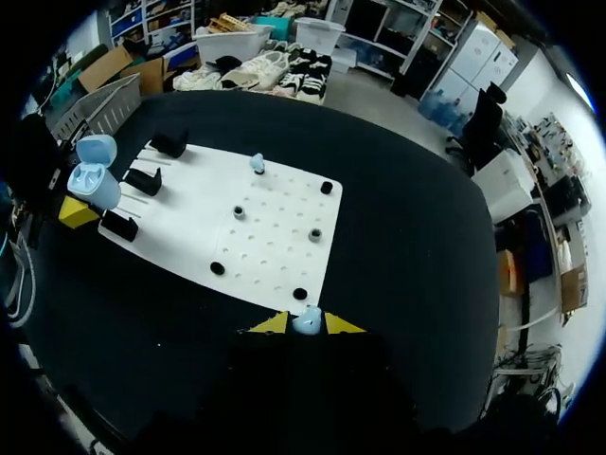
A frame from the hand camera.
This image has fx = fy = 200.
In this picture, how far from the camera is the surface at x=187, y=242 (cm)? About 17.8 cm
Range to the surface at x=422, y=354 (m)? About 0.189 m
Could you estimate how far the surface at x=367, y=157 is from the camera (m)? About 0.276 m
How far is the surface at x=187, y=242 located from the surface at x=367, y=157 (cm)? About 26.6 cm
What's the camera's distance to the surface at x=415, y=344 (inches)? About 7.6 in
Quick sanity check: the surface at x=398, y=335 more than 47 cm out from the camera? Nope
